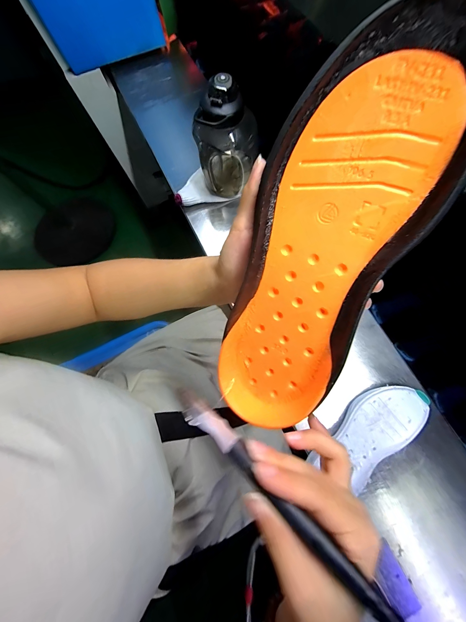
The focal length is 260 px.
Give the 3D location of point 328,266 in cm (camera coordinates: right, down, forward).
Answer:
(7.3, -3.5, 18.7)

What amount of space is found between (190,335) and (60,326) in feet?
0.82

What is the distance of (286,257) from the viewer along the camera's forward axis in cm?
19.5

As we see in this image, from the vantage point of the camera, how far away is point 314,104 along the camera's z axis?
0.14 m

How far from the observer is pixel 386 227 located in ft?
0.54

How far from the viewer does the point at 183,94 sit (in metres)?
0.68

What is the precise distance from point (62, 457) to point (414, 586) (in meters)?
0.52

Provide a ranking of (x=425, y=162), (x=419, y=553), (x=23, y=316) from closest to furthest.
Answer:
(x=425, y=162), (x=23, y=316), (x=419, y=553)

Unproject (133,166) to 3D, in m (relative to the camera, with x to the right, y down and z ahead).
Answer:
(-0.408, -0.613, 1.052)

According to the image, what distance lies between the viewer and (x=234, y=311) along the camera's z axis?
0.21m

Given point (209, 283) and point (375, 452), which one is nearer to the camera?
point (209, 283)

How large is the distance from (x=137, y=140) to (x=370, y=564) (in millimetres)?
1220

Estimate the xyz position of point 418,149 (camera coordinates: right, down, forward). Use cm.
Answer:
(11.4, -9.9, 14.0)

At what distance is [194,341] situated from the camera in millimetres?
508

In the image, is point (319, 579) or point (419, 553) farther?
point (419, 553)

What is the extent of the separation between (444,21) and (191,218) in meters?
0.55

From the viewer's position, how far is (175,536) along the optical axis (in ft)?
1.07

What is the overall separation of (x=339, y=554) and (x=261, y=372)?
123mm

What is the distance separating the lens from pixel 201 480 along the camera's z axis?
1.127ft

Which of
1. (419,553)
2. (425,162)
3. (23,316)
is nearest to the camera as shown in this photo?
(425,162)

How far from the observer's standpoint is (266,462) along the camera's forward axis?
0.18m

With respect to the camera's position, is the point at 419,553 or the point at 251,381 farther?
the point at 419,553

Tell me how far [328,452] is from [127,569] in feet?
0.53
